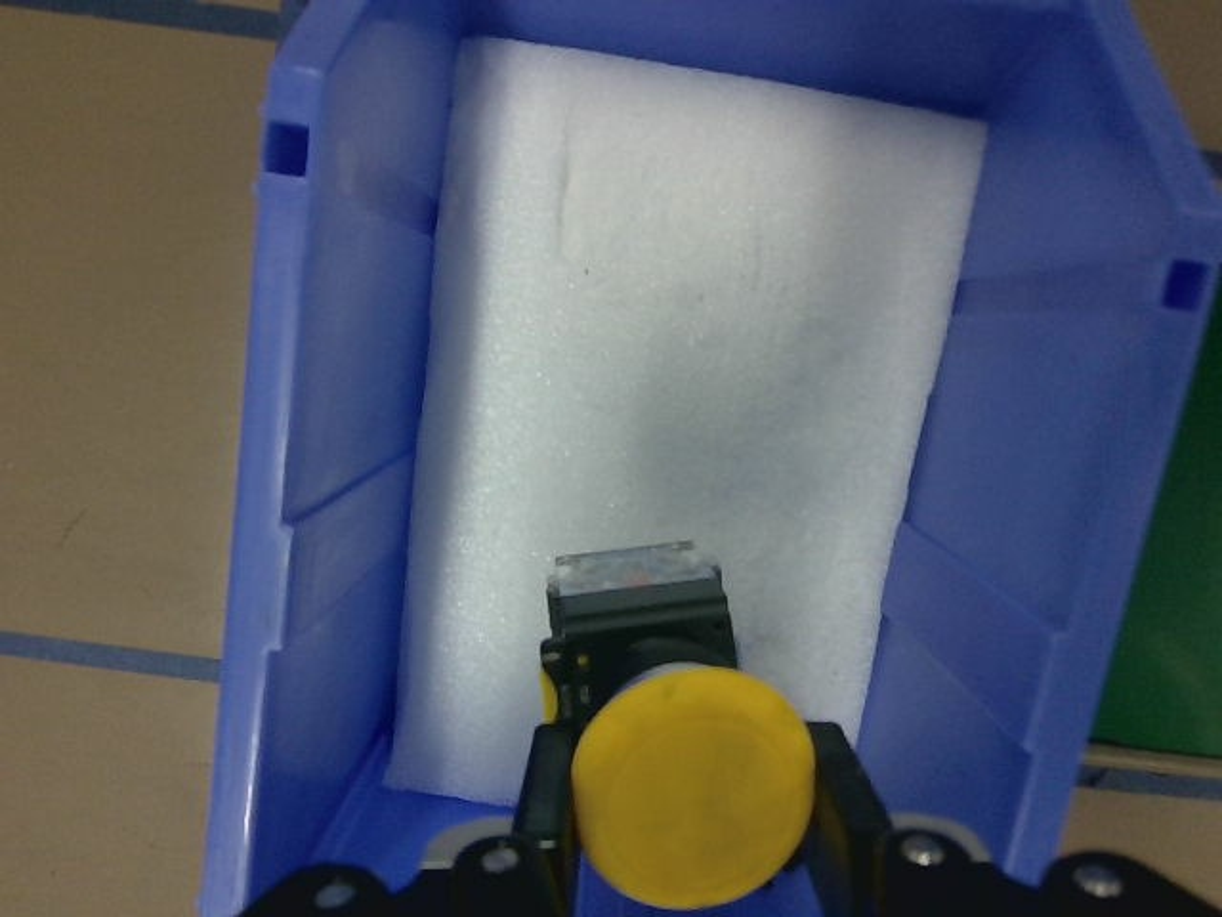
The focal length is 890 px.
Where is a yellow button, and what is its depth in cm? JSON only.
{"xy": [694, 768], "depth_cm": 13.2}
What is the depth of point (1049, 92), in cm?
24.9
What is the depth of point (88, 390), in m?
0.327
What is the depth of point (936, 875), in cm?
10.7
